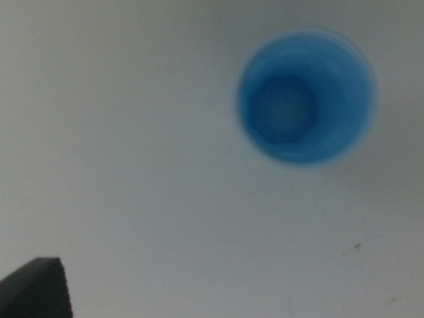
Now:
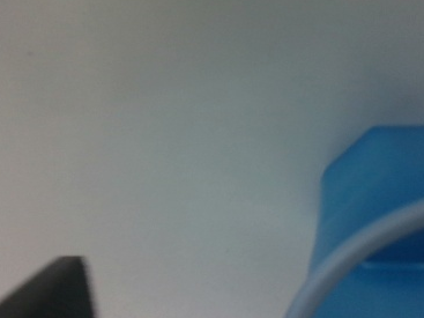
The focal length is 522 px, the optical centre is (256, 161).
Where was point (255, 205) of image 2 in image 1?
[214, 114]
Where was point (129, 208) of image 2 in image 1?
[150, 119]
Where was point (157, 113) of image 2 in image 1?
[167, 69]
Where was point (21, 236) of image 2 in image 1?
[91, 137]
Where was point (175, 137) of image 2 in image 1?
[175, 80]
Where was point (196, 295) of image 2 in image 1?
[183, 168]
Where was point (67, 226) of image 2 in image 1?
[117, 130]
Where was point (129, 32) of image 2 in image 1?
[156, 32]
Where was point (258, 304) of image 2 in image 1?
[216, 171]
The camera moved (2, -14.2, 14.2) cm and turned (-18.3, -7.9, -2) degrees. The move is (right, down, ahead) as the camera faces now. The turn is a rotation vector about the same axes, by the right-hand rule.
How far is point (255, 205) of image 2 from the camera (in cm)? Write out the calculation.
Same point in image 1: (214, 114)
Lens distortion: small
With the camera's turn undone = (214, 114) rotated by (18.3, 7.9, 2) degrees = (291, -66)
Disparity in y = -66 - 205 = -271 px
Pixels from centre = -66 - 161 = -227 px
Depth = (focal length * move down - pixels from centre * move ahead) / disparity = (522 * (-14.2) - (-227) * 14.2) / (-271) = (-7412.4 - (-3223.4)) / (-271) = -4189 / (-271) = 15.5 cm
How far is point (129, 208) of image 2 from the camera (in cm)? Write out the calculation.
Same point in image 1: (150, 119)
Lens distortion: small
With the camera's turn undone = (150, 119) rotated by (18.3, 7.9, 2) degrees = (223, -60)
Disparity in y = -60 - 208 = -268 px
Pixels from centre = -60 - 161 = -221 px
Depth = (focal length * move down - pixels from centre * move ahead) / disparity = (522 * (-14.2) - (-221) * 14.2) / (-268) = (-7412.4 - (-3138.2)) / (-268) = -4274.2 / (-268) = 15.9 cm
